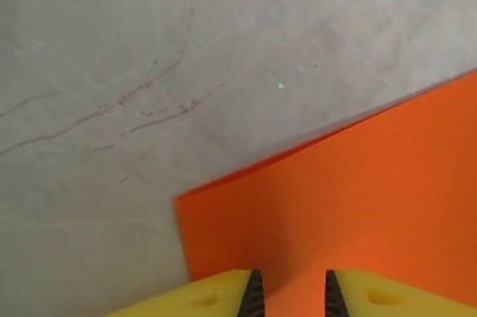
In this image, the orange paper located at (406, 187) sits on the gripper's right.
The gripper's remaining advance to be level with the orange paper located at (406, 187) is 2.6 centimeters.
